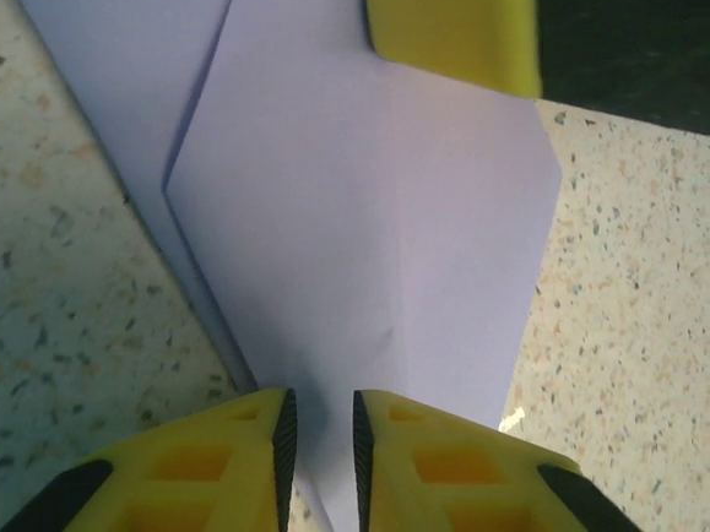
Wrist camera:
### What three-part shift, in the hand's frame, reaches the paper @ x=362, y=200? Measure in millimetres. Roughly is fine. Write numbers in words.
eight millimetres to the right, thirty-two millimetres up, thirty millimetres forward

